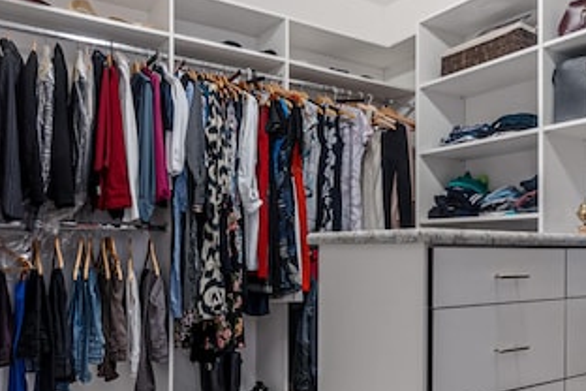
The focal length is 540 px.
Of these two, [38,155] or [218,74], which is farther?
[218,74]

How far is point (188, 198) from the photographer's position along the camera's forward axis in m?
2.50

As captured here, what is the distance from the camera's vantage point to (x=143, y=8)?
114 inches

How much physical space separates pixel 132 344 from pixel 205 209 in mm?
717

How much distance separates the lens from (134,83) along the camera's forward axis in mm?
2442

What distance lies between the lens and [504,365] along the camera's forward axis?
1.52m

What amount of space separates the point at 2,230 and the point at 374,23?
9.48ft

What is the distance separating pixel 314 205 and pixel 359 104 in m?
0.77

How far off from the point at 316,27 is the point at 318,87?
36cm

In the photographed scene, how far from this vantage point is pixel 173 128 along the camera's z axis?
8.05ft

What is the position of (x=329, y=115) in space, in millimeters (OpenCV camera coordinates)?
(183, -424, 3072)

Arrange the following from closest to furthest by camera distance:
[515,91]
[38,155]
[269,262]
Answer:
[38,155] < [269,262] < [515,91]

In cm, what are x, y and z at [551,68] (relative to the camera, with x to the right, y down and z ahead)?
(118, -57, 275)

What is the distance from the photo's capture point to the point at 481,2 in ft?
10.2

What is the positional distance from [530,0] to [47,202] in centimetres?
267

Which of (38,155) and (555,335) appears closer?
(555,335)

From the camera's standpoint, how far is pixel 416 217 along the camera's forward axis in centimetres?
333

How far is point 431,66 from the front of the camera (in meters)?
3.37

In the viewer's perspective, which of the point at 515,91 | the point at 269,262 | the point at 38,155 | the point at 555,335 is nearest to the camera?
the point at 555,335

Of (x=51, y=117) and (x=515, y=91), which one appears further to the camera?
(x=515, y=91)

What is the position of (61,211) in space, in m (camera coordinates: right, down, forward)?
(-1.06, 0.08, 2.33)

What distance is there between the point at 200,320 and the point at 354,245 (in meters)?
1.17

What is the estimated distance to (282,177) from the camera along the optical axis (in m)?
2.82
